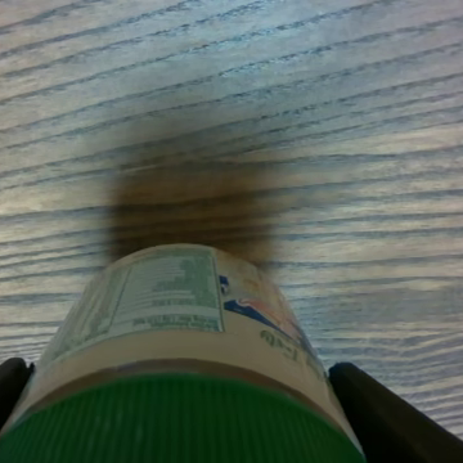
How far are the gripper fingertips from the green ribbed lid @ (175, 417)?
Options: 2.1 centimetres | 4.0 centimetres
4.0 centimetres

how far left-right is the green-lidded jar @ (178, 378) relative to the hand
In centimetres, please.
0.2 centimetres to the left.

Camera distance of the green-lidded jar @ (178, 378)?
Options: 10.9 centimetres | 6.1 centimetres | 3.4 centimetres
6.1 centimetres

